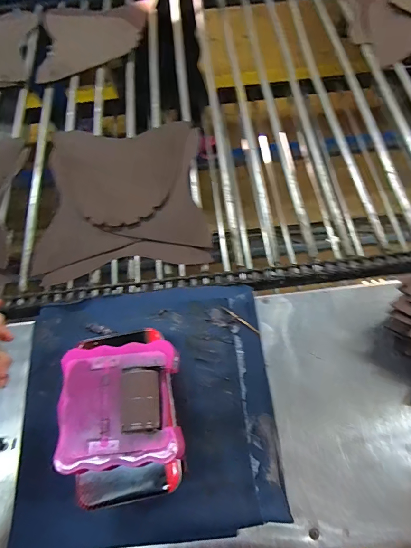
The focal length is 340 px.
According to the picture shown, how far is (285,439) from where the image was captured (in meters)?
0.417

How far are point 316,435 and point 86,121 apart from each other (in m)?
0.708

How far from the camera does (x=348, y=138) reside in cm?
64.1

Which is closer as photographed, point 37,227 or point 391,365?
point 391,365

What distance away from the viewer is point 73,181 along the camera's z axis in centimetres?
59.0

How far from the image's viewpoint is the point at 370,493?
1.274ft

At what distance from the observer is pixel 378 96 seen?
68.5cm

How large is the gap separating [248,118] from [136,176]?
0.271 m

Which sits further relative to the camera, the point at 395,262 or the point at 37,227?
the point at 37,227

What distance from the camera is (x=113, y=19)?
781 mm

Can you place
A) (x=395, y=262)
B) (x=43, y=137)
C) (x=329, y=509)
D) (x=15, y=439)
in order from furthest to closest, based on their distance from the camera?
(x=43, y=137) > (x=395, y=262) > (x=15, y=439) > (x=329, y=509)

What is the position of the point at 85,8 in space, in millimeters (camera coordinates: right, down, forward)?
(-303, -668, 860)

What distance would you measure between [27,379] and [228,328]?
273 mm

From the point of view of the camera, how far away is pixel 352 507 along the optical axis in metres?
0.383

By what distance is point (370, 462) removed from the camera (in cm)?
40.4

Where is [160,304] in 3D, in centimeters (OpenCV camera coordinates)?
(-6.5, 4.4, 48.6)

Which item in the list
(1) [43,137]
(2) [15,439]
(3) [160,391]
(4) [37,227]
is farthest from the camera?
(1) [43,137]

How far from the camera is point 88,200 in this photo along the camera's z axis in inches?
22.73

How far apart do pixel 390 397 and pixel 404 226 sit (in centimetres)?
27.4

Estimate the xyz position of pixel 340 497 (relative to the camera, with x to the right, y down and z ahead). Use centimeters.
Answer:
(15.4, 25.4, 38.9)

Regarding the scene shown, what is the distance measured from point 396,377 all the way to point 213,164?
17.71 inches

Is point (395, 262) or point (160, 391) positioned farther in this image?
point (395, 262)

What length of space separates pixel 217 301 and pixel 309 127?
40.3 cm
